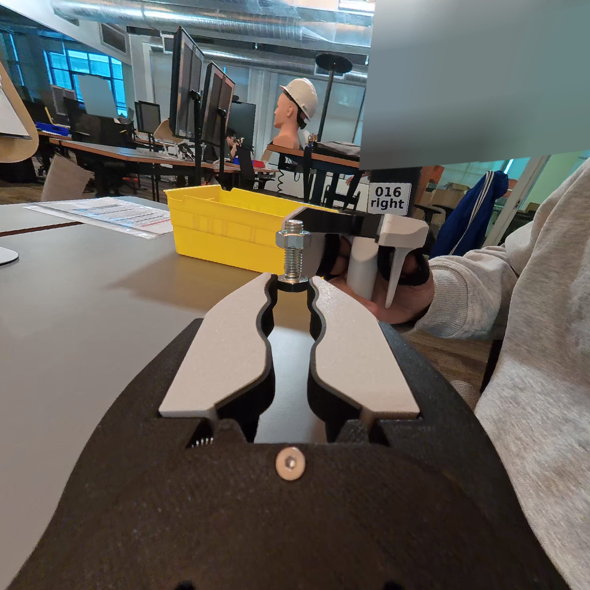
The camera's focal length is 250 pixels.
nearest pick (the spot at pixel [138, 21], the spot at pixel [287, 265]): The spot at pixel [287, 265].
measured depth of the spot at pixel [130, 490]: 0.05 meters.
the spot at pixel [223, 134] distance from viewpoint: 1.32 meters.
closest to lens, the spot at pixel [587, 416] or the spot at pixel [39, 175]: The spot at pixel [587, 416].
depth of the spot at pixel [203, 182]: 3.43 meters.
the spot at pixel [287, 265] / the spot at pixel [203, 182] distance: 3.85 meters.
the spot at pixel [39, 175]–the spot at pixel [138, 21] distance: 3.39 meters.
